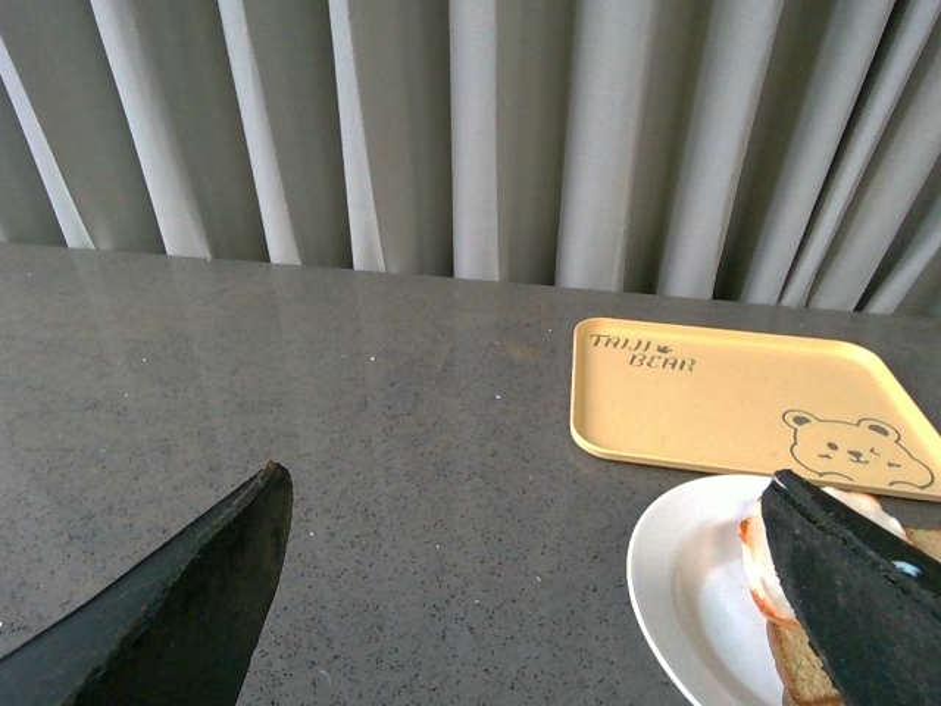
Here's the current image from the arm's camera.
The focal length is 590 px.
Prompt: How far do I shift left or right to line up with the plate at 700,621 in centimeters? Round it.
Response: Should be 13 cm to the right.

Prompt: To aim at the plate at 700,621, must I shift up or down in what my camera sees?
Response: Direction: down.

